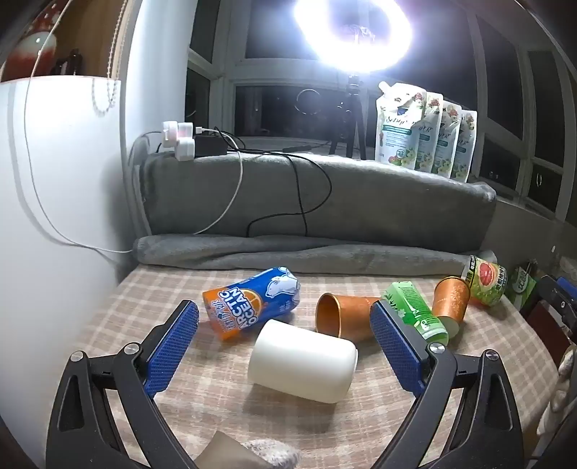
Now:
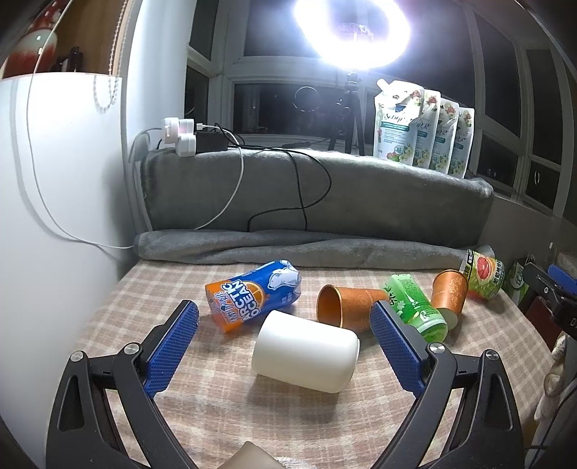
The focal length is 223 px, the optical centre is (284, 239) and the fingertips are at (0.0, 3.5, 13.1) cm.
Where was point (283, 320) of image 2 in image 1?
[280, 329]
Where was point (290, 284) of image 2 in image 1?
[288, 292]
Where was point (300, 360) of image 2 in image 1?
[298, 370]
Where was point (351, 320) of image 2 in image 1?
[350, 330]
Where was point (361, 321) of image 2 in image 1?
[360, 331]
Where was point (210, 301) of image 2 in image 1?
[208, 308]
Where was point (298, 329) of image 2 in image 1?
[295, 339]
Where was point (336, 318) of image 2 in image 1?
[335, 327]
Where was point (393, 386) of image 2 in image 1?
[392, 395]
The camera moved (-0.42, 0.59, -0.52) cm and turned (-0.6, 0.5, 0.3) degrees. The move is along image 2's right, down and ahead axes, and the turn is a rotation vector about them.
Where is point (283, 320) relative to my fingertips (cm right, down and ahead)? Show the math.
Match in image 1: (280, 329)
Lens distortion: small
Without the rotation = (280, 329) rotated by (0.6, -0.5, -0.3) degrees = (279, 326)
Parallax in y = 326 - 320 = 6 px, too small to triangulate
Depth by eye ≈ 20.7 cm
Right of the camera ≈ -0.1 cm
Down from the camera ≈ 7.9 cm
From the fingertips = (right, down, depth) - fingertips = (-0.1, 7.9, 20.7) - (0.0, 3.5, 13.1) = (-0.1, 4.4, 7.6) cm
Between the fingers? no
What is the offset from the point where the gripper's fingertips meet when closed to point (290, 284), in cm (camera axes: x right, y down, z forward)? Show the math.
Match in image 1: (288, 292)
Lens distortion: small
Without the rotation = (288, 292) rotated by (0.6, -0.5, -0.3) degrees = (286, 290)
Parallax in y = 290 - 284 = 6 px, too small to triangulate
Depth by eye ≈ 28.7 cm
Right of the camera = (x - centre x) · depth / focal length = (290 - 284) · 28.7 / 223 = 0.8 cm
Down from the camera = (y - centre y) · depth / focal length = (284 - 239) · 28.7 / 223 = 5.8 cm
From the fingertips = (right, down, depth) - fingertips = (0.8, 5.8, 28.7) - (0.0, 3.5, 13.1) = (0.8, 2.3, 15.6) cm
Between the fingers? no
